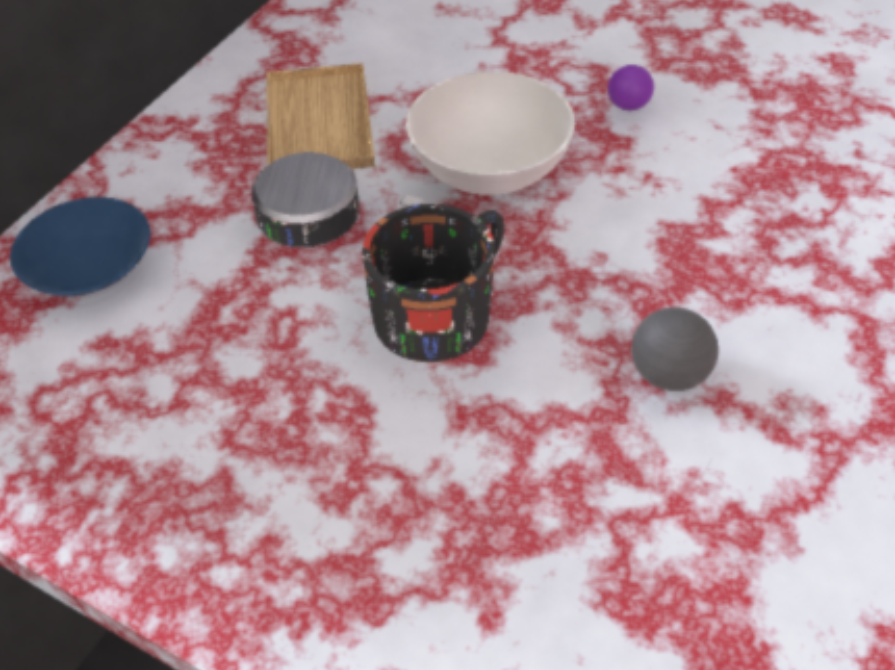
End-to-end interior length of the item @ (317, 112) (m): 0.134 m
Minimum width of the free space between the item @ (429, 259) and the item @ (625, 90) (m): 0.209 m
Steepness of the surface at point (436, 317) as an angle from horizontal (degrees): 89°
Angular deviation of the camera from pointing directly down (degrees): 41°
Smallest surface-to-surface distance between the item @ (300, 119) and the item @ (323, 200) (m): 0.010 m
